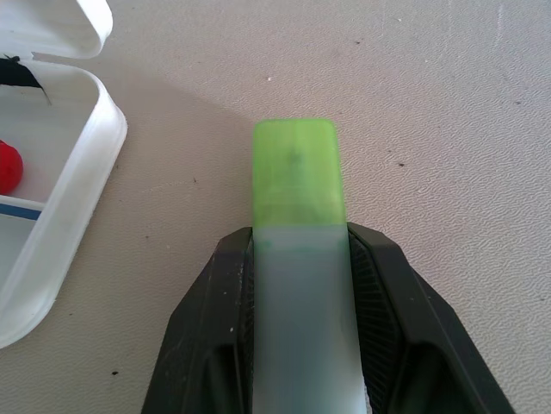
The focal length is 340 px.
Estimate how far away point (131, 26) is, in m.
0.146
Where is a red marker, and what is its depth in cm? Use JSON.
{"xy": [14, 159], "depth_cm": 10.7}
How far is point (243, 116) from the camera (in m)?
0.127
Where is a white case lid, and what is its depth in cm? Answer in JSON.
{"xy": [60, 28], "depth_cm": 10.4}
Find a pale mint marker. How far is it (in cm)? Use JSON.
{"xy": [306, 347], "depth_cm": 7.7}
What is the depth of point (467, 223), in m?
0.108
